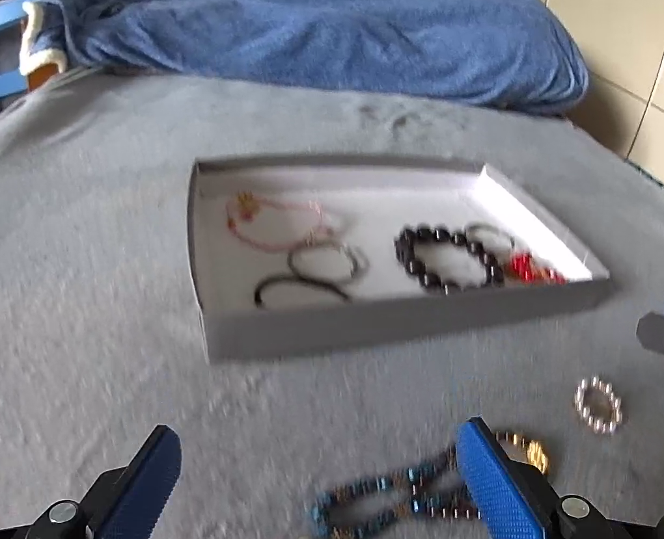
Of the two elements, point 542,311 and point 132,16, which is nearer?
point 542,311

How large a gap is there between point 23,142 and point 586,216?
2.368 ft

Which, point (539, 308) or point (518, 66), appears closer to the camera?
point (539, 308)

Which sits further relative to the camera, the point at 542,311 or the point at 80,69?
the point at 80,69

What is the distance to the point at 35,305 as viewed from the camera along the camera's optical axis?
0.668 feet

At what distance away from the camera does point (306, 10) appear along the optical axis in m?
0.77

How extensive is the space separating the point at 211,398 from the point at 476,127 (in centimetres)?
66.2

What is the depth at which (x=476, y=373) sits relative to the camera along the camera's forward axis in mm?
212

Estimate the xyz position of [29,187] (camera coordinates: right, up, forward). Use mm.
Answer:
(-304, 96, 318)

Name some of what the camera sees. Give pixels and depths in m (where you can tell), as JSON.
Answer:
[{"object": "blue bead strand", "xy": [373, 504]}, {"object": "grey bed", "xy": [28, 348], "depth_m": 0.178}, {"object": "black bead bracelet", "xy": [448, 259]}, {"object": "shallow grey tray", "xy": [386, 322], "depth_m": 0.206}]

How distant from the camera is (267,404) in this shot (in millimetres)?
181

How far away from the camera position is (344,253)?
284mm

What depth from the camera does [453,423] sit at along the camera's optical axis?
7.25 inches

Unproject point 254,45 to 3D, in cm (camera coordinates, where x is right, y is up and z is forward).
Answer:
(-16.0, 48.8, 75.5)

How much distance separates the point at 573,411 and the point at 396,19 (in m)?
0.95

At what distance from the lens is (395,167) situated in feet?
1.21

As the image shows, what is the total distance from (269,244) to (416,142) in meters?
0.32

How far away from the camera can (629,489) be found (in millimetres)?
154
